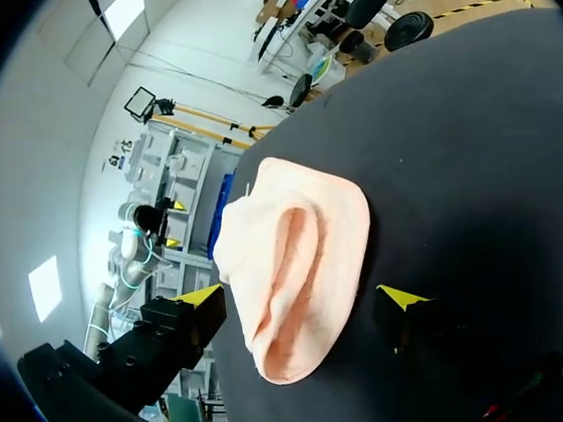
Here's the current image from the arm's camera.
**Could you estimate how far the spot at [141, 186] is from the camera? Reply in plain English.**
The range from the camera to the spot at [141, 186] is 70.2 inches.

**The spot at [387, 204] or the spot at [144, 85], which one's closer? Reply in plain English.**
Between the spot at [144, 85] and the spot at [387, 204], the lens is nearest to the spot at [387, 204].

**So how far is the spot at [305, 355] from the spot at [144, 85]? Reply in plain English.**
Straight-line distance, the spot at [305, 355] to the spot at [144, 85]: 122.5 inches.

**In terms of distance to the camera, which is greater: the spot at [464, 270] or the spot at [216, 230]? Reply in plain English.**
Out of the spot at [464, 270] and the spot at [216, 230], the one further from the camera is the spot at [216, 230].

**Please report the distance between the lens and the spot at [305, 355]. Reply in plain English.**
The spot at [305, 355] lies at roughly 5.2 inches from the camera.

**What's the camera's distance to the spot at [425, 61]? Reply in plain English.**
In camera coordinates, the spot at [425, 61] has a depth of 3.7 inches.

